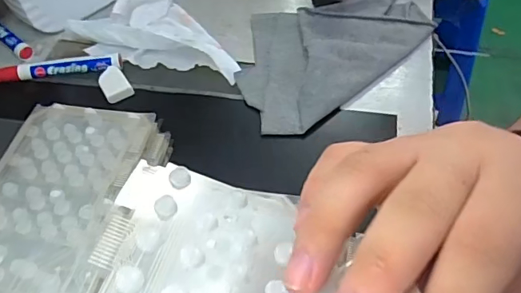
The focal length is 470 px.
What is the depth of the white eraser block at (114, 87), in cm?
44.8
